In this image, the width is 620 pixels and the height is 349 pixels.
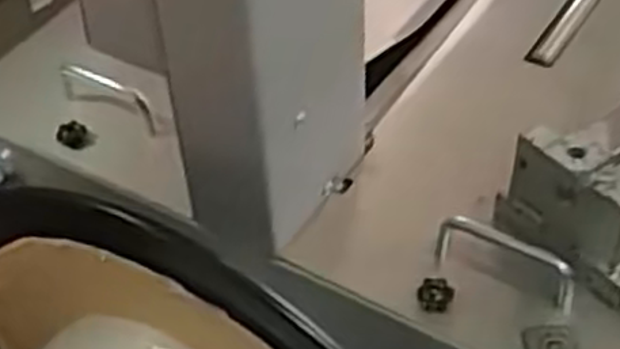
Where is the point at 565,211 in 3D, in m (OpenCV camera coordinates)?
(0.166, 0.024, 0.638)

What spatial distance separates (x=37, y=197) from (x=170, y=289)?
0.12 m

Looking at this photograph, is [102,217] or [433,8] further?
[433,8]

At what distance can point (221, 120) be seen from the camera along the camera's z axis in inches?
24.25

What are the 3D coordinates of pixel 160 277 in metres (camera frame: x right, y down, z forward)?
(-0.088, 0.061, 0.574)

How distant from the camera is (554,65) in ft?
2.71

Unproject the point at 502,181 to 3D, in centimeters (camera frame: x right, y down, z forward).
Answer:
(13.6, 0.5, 69.2)

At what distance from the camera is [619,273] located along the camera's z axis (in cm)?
62.2

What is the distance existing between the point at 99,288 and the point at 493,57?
0.39 metres

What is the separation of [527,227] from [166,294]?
24.9 cm

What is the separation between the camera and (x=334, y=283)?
0.65 m

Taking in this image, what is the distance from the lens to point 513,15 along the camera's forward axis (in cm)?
87.6

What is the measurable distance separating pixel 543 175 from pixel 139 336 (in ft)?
0.93

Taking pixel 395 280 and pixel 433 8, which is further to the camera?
pixel 433 8

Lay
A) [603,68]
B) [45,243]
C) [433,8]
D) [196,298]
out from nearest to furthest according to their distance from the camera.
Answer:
1. [196,298]
2. [45,243]
3. [603,68]
4. [433,8]

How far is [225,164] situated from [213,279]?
0.10 metres

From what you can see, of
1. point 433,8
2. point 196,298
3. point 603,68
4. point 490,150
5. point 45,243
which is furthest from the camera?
point 433,8

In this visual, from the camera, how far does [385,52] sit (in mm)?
840

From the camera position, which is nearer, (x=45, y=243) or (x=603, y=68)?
(x=45, y=243)

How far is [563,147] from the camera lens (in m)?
0.61

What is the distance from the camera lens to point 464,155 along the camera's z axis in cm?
71.9

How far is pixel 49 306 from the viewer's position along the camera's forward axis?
0.70 meters

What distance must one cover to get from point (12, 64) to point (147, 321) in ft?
1.03
